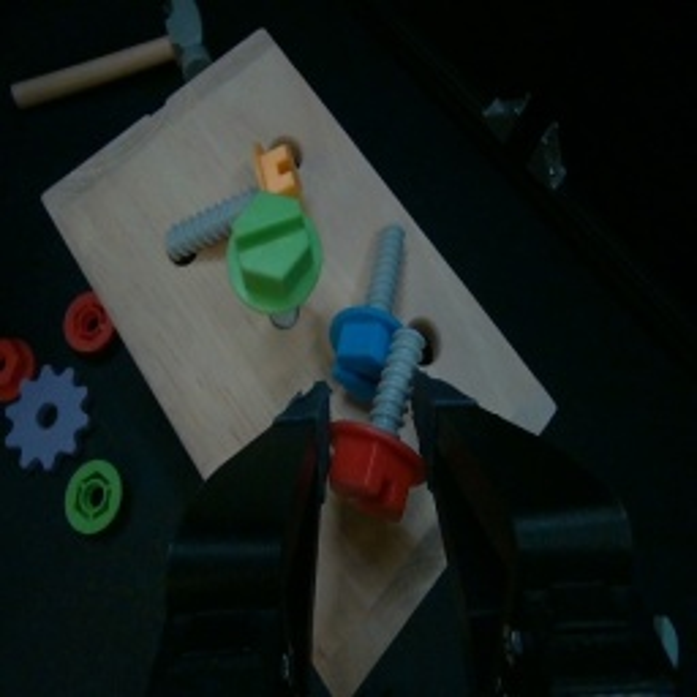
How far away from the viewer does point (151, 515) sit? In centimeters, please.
~26.2 cm
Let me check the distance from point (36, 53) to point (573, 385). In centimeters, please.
~44.6 cm
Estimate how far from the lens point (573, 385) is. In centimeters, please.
~28.6 cm
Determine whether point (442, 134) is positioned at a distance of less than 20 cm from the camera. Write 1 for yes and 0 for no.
0
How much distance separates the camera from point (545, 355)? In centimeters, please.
~29.0 cm
